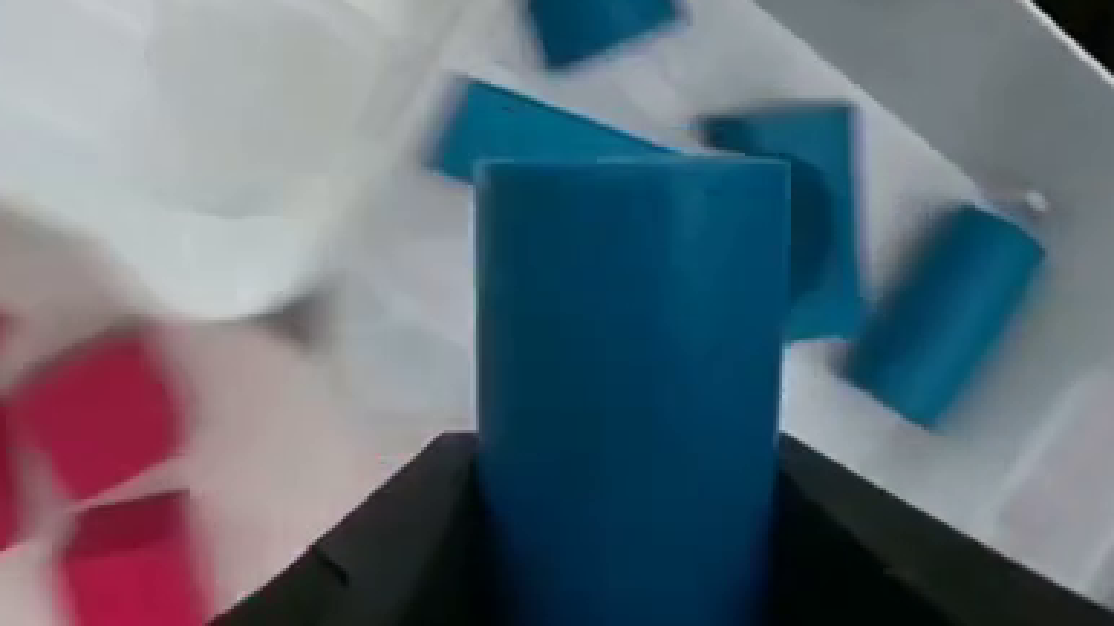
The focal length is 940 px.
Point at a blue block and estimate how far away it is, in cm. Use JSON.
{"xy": [630, 486], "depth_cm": 7.9}
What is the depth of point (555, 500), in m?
0.082
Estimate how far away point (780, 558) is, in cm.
9.0
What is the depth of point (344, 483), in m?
0.260
